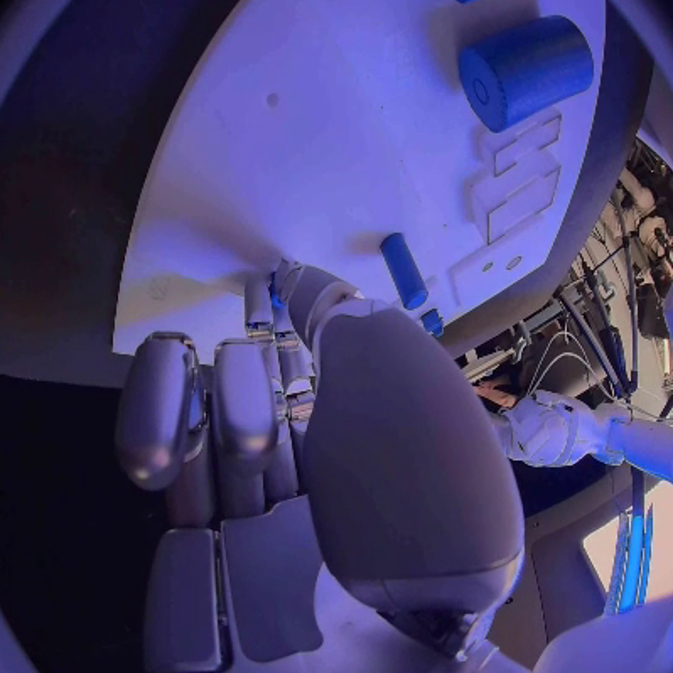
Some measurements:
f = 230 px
Q: Which one is closer to the lens, point column 380, row 161 or point column 436, row 304, in this image?
A: point column 380, row 161
Q: Which has the lower depth value, point column 375, row 279 or point column 523, row 279?
A: point column 375, row 279
Q: need distance point column 452, row 196 to point column 375, row 279
Answer in centimeters.
A: 8.0
